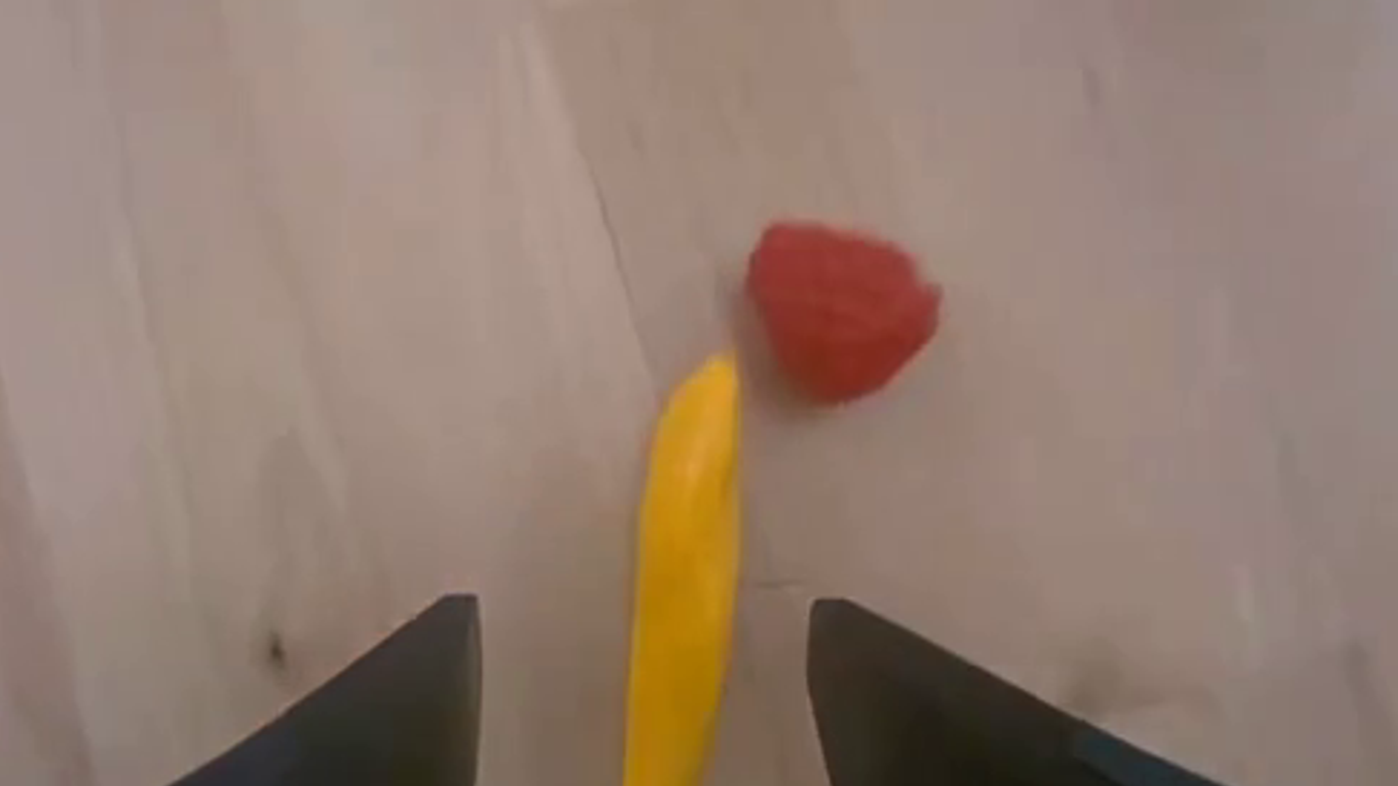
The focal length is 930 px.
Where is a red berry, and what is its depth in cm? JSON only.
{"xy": [836, 308], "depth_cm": 13.0}
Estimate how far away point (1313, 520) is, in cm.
14.3
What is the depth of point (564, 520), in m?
0.140
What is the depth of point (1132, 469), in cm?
14.4
